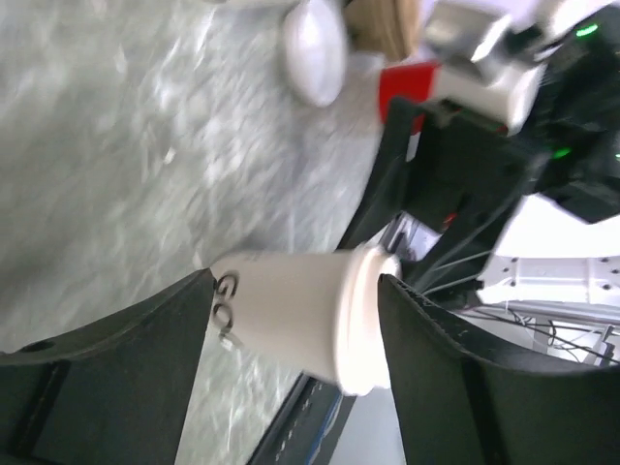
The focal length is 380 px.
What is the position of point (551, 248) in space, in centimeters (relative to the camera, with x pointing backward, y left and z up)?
(-79.6, -51.5, -2.9)

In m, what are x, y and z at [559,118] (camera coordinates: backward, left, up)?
(-0.255, -0.170, 0.079)

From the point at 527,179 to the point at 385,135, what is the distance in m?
0.09

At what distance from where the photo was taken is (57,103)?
0.17 metres

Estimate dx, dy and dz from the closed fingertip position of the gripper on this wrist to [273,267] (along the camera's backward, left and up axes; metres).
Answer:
(-0.090, 0.016, -0.003)

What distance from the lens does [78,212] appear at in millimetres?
184

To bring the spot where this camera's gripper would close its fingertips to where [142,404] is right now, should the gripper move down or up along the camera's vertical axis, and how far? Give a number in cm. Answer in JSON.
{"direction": "down", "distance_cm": 2.3}

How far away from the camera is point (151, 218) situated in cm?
22.1

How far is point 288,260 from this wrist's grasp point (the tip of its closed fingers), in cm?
9.2

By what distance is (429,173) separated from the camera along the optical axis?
0.892ft

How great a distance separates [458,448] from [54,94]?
205mm

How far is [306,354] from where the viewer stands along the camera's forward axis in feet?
0.69

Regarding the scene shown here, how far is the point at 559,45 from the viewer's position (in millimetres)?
223

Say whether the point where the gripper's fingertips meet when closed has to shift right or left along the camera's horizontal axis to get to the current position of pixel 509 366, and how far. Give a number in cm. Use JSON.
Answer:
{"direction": "right", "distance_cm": 3.8}

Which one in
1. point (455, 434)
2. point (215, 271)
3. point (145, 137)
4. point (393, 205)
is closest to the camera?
point (455, 434)

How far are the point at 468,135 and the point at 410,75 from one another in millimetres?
358

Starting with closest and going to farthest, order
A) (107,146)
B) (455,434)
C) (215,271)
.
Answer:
(455,434) → (107,146) → (215,271)

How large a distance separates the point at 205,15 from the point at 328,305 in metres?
0.21

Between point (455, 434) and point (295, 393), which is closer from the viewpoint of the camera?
point (455, 434)

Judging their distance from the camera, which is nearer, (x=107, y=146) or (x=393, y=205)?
(x=107, y=146)

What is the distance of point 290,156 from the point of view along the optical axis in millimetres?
353

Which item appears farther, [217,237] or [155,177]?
[217,237]

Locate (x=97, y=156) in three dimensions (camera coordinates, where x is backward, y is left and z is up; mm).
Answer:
(-191, 107, 40)

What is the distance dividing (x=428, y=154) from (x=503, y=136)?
5.4 centimetres

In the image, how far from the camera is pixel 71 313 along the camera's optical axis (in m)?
0.18

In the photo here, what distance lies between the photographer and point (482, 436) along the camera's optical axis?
0.06 metres

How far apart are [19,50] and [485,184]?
0.795 feet
